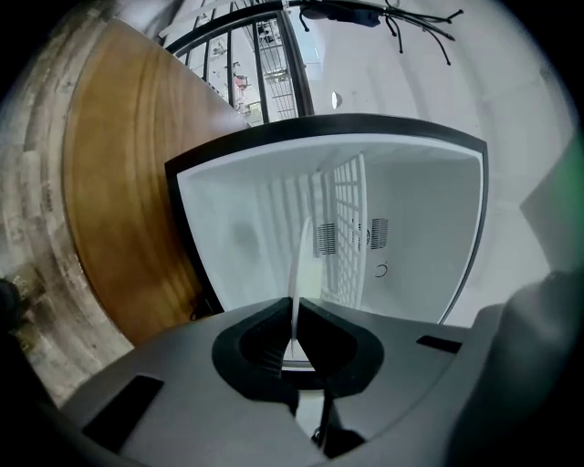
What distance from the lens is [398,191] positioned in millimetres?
310

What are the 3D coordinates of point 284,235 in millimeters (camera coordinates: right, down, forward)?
(-24, 5, 403)

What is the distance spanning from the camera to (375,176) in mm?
317

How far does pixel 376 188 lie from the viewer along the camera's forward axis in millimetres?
329

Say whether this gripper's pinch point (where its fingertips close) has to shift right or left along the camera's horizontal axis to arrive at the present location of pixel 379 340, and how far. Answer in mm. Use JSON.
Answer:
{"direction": "right", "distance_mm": 32}

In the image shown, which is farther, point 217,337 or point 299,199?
point 299,199

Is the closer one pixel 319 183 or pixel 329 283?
pixel 319 183

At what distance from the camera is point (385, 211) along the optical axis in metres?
0.345

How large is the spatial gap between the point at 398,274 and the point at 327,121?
0.434 meters

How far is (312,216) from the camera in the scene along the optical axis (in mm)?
383

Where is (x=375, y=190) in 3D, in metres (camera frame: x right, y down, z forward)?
(0.224, -0.119, 0.331)

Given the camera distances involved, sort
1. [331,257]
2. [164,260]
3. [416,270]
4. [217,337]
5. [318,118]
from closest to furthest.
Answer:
[217,337] → [318,118] → [164,260] → [416,270] → [331,257]

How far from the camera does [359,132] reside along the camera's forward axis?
5.59 inches

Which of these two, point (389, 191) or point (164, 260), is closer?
point (164, 260)

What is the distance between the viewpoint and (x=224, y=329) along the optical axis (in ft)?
0.200

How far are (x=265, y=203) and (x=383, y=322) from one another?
0.366m

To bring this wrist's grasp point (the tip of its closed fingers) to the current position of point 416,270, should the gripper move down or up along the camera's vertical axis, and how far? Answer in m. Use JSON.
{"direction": "down", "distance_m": 0.041}

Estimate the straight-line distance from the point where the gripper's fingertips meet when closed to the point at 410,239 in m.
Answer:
0.359

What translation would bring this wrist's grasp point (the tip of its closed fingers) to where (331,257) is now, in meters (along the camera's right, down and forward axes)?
(0.115, 0.020, 0.309)

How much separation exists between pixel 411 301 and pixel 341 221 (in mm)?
307

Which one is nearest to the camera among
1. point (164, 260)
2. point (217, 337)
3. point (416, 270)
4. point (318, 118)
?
point (217, 337)

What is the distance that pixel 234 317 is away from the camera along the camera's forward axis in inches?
2.84

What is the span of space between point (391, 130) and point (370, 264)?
0.377m

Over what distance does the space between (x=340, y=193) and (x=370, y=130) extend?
0.213 meters

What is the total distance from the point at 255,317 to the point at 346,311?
0.188 feet

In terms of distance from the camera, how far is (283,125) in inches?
5.84

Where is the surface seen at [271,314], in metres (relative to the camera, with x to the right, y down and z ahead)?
(-0.013, 0.050, 0.079)
